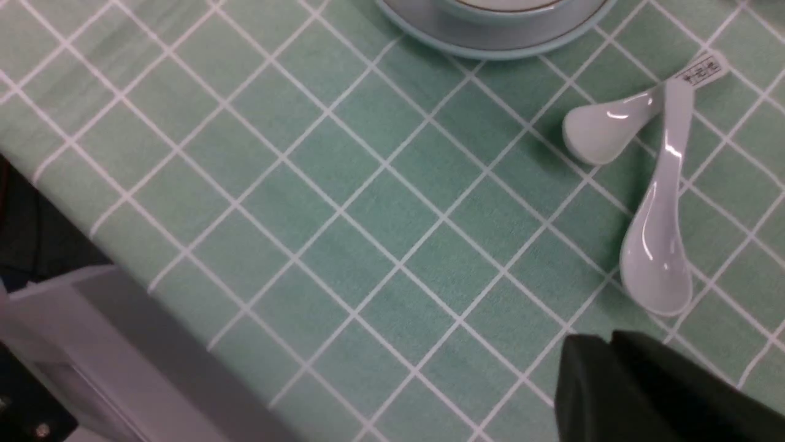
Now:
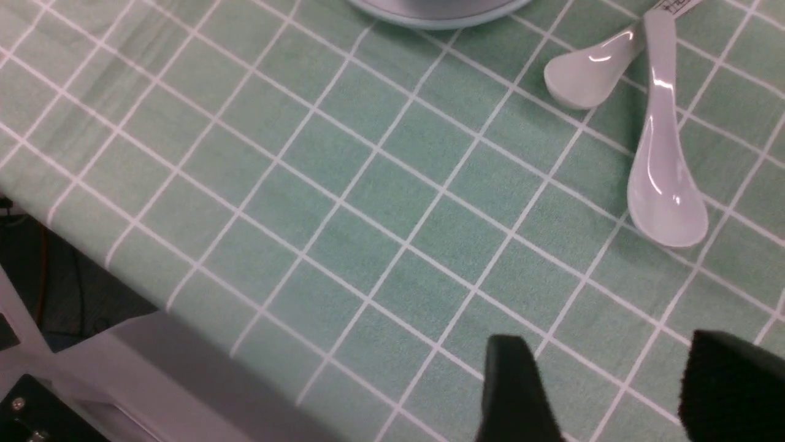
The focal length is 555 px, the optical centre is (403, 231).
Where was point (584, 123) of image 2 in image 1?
[590, 175]
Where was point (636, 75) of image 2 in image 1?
[647, 137]
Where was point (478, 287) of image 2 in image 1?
[463, 319]
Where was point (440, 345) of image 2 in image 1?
[418, 370]
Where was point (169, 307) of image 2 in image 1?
[151, 289]
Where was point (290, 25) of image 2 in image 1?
[316, 20]
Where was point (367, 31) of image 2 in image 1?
[393, 42]
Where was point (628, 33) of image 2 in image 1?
[647, 95]
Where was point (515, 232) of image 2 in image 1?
[507, 270]
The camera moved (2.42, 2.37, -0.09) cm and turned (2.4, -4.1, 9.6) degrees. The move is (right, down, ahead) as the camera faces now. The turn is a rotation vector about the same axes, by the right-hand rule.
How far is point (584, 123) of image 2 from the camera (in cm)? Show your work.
In image 1: (590, 175)
Lens distortion: small
Corrected for the turn = (590, 175) rotated by (-2.4, 4.1, -9.6) degrees = (624, 163)
Shift in x = 624 - 584 = 40 px
Pixels from centre = 624 - 403 = 221 px
Depth = (focal length × move right - pixels from centre × move ahead) / shift = (555 × 2.42 - 221 × (-0.09)) / 40 = (1343.1 - (-19.89)) / 40 = 1362.99 / 40 = 34.1 cm
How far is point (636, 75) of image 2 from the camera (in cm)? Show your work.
In image 1: (647, 137)
Lens distortion: small
Corrected for the turn = (647, 137) rotated by (-2.4, 4.1, -9.6) degrees = (676, 114)
Shift in x = 676 - 636 = 40 px
Pixels from centre = 676 - 403 = 273 px
Depth = (focal length × move right - pixels from centre × move ahead) / shift = (555 × 2.42 - 273 × (-0.09)) / 40 = (1343.1 - (-24.57)) / 40 = 1367.67 / 40 = 34.2 cm
